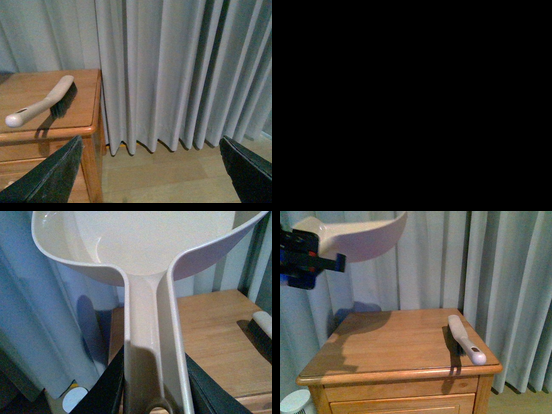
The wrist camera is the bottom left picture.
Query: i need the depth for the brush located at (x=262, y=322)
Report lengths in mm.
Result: ~426 mm
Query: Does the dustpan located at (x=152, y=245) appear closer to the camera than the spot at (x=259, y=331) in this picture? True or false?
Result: true
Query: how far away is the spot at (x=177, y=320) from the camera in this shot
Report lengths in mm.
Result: ~81 mm
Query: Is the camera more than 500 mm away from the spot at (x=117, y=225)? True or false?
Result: false
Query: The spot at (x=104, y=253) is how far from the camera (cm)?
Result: ~20.1 cm
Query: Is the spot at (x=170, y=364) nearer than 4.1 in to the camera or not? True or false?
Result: true
